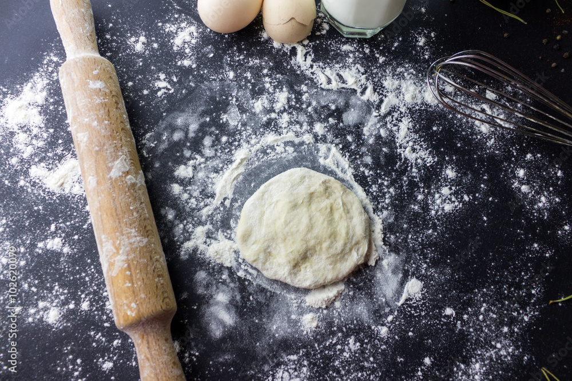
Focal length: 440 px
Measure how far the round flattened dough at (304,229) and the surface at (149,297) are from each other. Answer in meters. 0.123 m
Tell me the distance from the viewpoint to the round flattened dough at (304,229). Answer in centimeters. 34.2 cm
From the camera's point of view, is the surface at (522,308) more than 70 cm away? No
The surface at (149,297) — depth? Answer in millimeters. 305 mm
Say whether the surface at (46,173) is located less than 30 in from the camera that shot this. Yes
